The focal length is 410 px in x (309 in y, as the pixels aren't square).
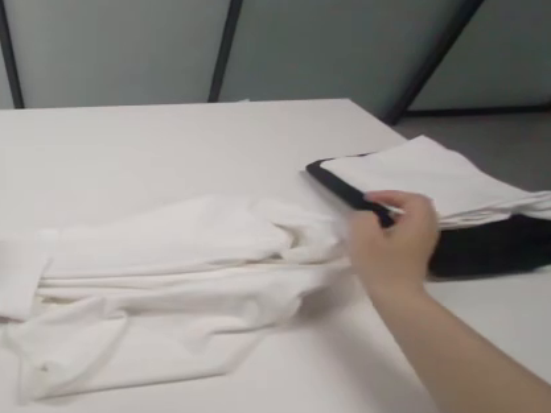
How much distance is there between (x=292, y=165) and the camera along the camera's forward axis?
78.4 centimetres

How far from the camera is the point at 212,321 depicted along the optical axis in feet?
1.44

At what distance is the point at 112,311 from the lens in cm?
40.5

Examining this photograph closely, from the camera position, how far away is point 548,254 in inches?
27.12

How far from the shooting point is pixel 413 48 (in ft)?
7.93

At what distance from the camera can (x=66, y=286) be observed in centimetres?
41.4

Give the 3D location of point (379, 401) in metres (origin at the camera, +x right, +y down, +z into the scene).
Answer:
(0.081, 0.232, 0.446)

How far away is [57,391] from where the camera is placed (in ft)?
1.08

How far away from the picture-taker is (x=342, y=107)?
1067 mm

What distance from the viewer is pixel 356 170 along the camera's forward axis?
28.52 inches

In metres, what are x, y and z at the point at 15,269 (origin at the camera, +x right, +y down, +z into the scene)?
(-0.281, 0.101, 0.406)

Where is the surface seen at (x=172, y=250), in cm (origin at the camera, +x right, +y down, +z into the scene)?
(-11.6, 7.1, 50.0)
